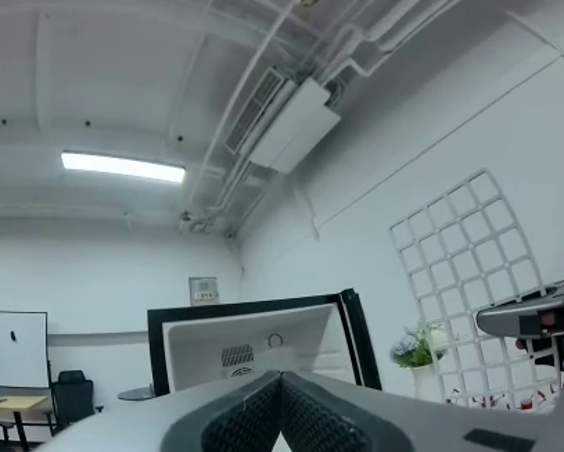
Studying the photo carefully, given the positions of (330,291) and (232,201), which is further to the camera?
(232,201)

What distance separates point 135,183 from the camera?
8.005ft

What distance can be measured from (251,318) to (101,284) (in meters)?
3.000

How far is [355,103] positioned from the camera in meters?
2.111

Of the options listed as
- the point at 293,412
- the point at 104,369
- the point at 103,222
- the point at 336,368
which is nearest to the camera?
the point at 293,412

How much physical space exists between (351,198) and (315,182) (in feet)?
1.820

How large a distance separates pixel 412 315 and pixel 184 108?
284.8 centimetres

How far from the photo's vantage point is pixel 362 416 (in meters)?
0.052

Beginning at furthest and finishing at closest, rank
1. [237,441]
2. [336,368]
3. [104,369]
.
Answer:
[104,369]
[336,368]
[237,441]

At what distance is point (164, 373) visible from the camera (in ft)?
0.727

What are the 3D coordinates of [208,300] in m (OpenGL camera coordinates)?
(-1.111, -1.088, -2.884)

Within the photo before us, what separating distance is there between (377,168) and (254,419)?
2036 mm

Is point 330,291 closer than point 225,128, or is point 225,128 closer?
point 330,291

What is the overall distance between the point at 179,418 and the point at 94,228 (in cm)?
357.3

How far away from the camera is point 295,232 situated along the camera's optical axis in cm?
250.2

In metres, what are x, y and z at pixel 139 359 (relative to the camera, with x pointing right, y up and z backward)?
(-1.871, -1.650, -2.006)

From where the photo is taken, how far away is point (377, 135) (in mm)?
1852

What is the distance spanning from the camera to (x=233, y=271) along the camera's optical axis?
132.34 inches

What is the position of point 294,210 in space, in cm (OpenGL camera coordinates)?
(15.2, 19.8, -258.7)

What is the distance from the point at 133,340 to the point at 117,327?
0.274 metres

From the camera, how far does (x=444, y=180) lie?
1.343 metres

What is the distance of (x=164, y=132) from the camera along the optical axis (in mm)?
2171
